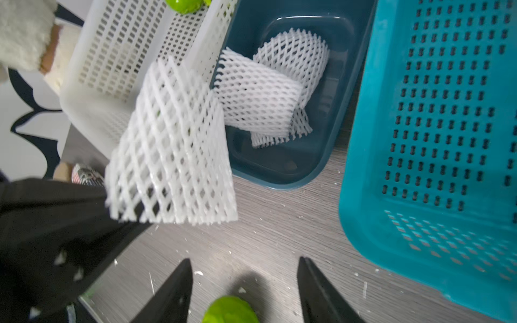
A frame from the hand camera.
Query: Along the approach vector, what's the offset from the TCP to the dark blue bin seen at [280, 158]?
Result: approx. 16.9cm
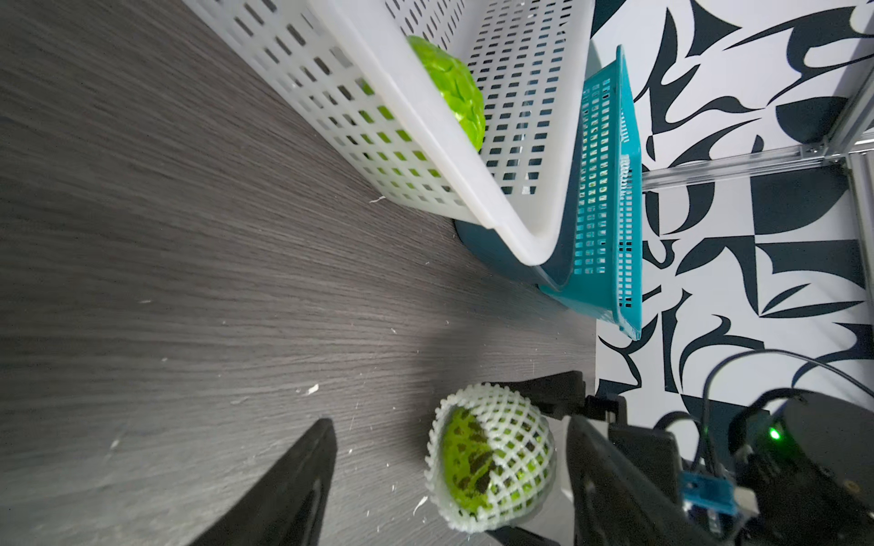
Query: Along the approach vector, what's the offset from the TCP to the white basket seen at [532, 32]?
Result: approx. 24.1cm
